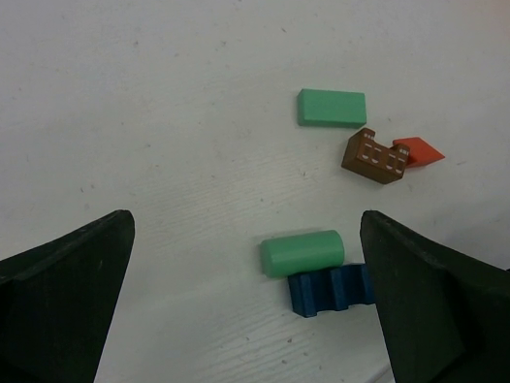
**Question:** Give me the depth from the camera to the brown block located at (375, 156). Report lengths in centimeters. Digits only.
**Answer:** 31.0

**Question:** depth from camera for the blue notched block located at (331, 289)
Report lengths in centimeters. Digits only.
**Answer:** 28.0

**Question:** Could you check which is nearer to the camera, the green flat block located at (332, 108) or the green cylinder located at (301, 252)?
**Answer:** green cylinder

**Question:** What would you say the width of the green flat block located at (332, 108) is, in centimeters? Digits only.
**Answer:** 3.2

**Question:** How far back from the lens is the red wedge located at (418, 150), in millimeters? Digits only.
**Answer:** 331

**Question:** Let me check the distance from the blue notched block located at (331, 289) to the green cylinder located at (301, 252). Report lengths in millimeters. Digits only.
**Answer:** 35

